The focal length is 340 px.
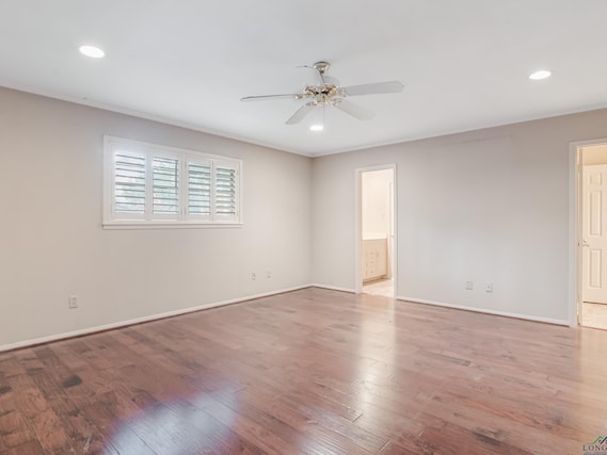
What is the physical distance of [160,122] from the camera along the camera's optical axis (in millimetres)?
4262

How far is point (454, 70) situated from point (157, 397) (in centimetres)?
348

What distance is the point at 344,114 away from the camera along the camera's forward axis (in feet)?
13.4

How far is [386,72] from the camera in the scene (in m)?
2.99

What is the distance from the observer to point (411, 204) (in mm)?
5389

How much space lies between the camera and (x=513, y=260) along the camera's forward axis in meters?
4.49

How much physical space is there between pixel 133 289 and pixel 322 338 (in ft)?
7.62

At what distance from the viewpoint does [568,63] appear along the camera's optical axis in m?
2.86

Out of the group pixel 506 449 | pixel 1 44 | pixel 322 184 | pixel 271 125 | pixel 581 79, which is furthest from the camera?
pixel 322 184

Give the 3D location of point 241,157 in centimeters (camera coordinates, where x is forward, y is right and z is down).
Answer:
(529, -98, -110)

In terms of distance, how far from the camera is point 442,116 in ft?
14.0

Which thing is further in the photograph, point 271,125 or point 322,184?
point 322,184

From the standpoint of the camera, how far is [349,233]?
240 inches

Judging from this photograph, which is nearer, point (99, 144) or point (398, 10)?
point (398, 10)

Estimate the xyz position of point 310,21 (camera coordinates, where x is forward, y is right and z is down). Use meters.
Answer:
(2.22, 0.05, -1.34)

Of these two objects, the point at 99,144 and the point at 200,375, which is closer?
the point at 200,375

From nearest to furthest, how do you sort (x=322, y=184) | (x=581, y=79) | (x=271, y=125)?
1. (x=581, y=79)
2. (x=271, y=125)
3. (x=322, y=184)

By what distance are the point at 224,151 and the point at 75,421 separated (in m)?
3.81

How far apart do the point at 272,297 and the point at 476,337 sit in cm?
303

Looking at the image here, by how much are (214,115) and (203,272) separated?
7.00 feet

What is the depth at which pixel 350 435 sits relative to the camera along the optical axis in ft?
6.38

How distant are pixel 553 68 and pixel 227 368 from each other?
3723mm

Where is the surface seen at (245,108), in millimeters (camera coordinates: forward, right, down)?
(3846, -660, -1358)
